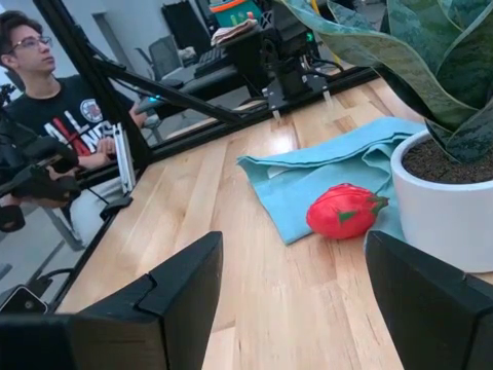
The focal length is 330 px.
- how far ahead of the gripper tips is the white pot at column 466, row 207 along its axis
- Roughly 94 mm.
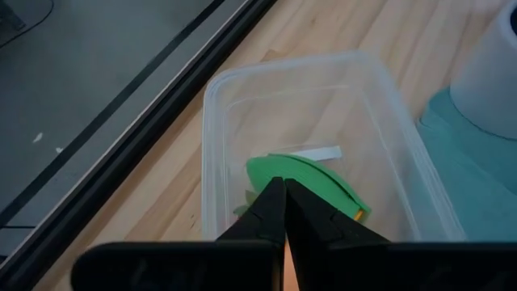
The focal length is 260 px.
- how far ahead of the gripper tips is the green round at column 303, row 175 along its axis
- Roughly 59 mm.
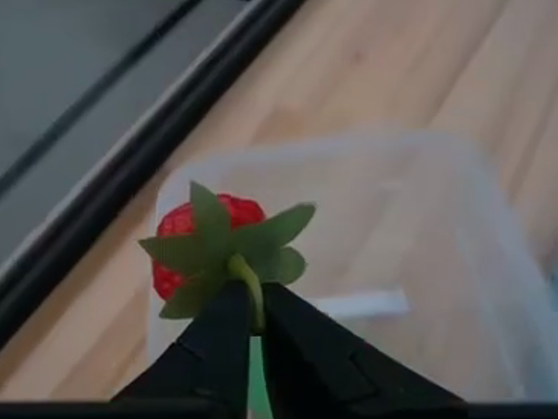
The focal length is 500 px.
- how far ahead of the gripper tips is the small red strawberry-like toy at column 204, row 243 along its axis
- Roughly 18 mm.
